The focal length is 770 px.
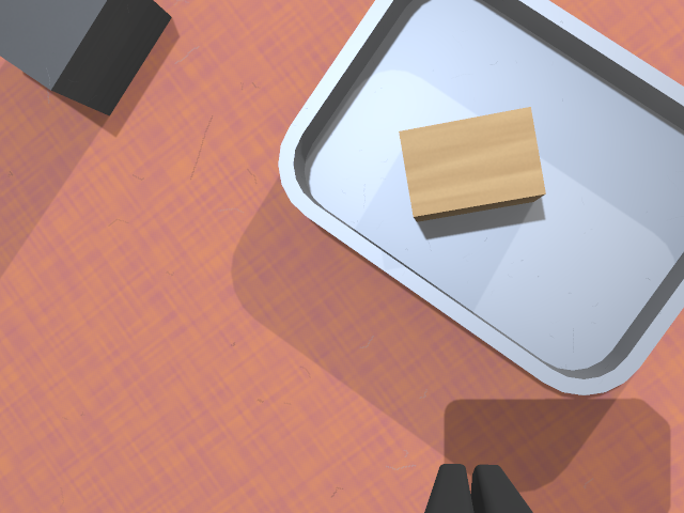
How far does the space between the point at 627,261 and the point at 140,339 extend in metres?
0.163

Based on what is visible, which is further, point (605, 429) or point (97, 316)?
point (97, 316)

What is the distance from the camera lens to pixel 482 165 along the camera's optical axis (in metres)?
0.219

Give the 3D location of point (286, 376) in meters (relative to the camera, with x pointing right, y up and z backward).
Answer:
(-0.018, -0.040, -0.258)

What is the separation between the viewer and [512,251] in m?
0.246

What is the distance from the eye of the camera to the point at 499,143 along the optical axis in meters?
0.218

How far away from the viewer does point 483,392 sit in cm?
25.0

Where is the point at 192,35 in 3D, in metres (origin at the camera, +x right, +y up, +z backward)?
(-0.051, 0.075, -0.263)

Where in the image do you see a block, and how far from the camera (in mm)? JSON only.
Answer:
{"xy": [472, 165], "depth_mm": 219}

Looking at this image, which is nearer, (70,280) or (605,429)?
(605,429)

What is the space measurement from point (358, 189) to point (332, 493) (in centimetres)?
10.1

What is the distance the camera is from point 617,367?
0.223 meters

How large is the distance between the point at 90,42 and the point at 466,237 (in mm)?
130

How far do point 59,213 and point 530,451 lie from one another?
0.179 metres

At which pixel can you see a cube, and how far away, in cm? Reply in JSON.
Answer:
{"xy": [68, 42], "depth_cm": 22.7}

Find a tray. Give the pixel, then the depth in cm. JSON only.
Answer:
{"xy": [604, 170], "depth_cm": 24.2}

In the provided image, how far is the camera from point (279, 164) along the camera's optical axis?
0.777 ft

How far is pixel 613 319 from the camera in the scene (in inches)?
9.52

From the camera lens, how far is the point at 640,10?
0.244 m
